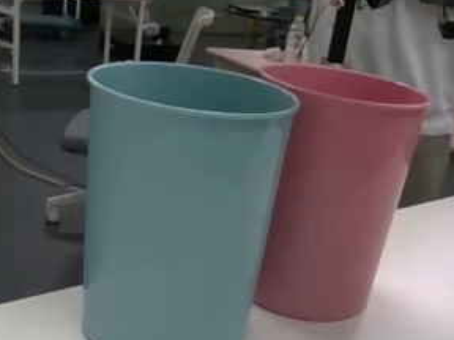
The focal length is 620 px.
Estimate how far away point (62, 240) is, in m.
2.348
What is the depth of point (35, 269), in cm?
210.7
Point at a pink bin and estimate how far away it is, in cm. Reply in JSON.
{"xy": [349, 158], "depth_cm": 48.2}
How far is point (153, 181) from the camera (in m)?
0.384
